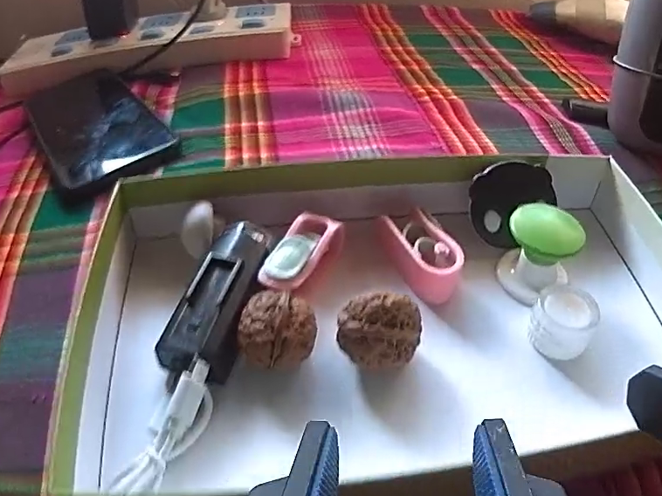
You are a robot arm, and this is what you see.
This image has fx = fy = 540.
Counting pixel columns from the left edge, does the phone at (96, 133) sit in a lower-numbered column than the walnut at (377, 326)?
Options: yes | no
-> yes
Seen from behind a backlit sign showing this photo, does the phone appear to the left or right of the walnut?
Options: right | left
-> right
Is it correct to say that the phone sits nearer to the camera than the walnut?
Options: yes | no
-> no
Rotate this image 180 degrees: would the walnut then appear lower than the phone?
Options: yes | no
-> no
